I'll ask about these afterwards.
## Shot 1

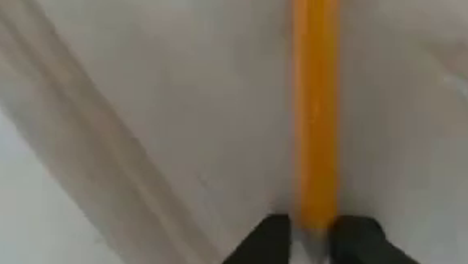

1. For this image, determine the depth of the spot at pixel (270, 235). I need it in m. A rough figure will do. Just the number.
0.09
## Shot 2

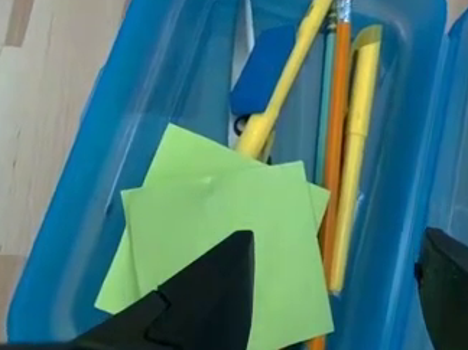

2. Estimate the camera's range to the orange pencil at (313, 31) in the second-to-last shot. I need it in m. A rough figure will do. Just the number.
0.08
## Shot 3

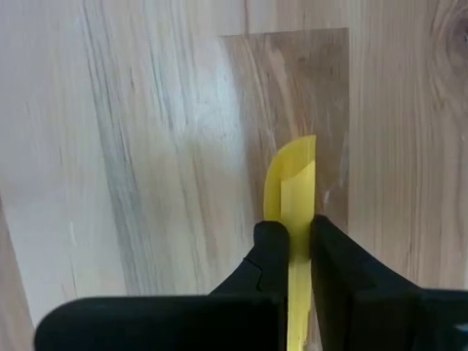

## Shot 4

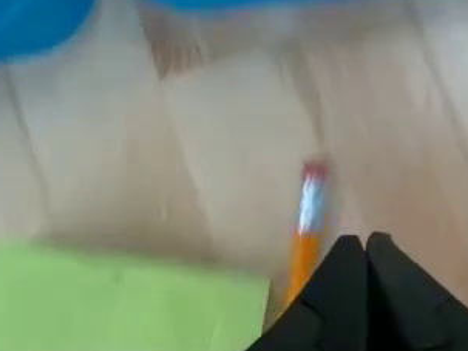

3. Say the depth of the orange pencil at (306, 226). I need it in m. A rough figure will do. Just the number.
0.15
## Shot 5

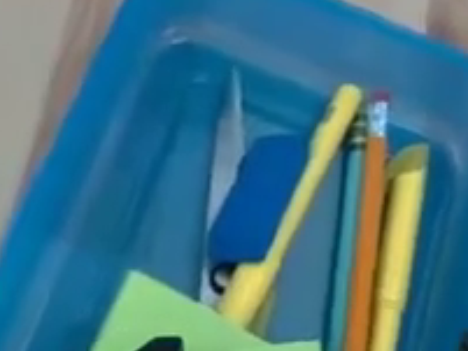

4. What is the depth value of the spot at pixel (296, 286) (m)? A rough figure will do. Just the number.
0.25
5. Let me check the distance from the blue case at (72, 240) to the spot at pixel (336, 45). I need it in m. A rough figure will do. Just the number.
0.11
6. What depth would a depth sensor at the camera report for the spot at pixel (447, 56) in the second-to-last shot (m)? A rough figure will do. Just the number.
0.14
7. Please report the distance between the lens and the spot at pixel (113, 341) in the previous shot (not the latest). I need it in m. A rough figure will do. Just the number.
0.14
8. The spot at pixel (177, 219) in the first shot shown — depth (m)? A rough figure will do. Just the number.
0.10
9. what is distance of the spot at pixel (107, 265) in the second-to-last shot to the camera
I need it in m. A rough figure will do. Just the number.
0.15
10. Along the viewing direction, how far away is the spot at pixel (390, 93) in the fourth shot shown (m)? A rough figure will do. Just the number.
0.14
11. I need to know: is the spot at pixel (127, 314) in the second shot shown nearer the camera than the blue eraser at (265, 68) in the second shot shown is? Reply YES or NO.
YES.
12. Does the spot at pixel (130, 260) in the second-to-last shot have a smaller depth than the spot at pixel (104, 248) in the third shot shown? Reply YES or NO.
NO.
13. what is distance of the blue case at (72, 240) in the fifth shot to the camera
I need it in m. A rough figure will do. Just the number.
0.24
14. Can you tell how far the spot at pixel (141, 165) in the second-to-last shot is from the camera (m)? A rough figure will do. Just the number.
0.16
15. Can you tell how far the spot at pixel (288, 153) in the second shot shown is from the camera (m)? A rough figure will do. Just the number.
0.23
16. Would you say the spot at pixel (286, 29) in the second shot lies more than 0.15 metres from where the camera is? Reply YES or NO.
YES.
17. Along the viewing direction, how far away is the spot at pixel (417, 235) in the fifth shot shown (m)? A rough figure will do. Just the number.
0.26
